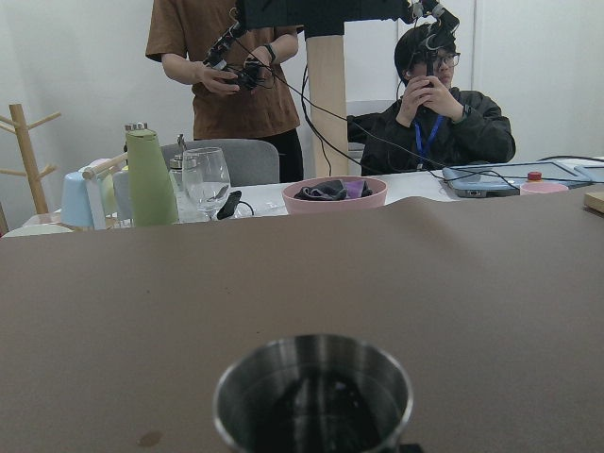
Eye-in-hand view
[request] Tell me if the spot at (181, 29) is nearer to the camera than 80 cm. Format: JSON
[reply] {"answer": false}
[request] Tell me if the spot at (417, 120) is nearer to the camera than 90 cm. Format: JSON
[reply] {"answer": false}
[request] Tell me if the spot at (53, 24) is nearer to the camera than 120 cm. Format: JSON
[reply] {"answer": false}
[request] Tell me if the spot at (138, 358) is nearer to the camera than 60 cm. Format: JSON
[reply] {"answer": true}
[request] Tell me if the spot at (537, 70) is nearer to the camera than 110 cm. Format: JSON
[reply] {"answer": false}
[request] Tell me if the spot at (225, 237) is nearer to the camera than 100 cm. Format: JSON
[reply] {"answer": true}
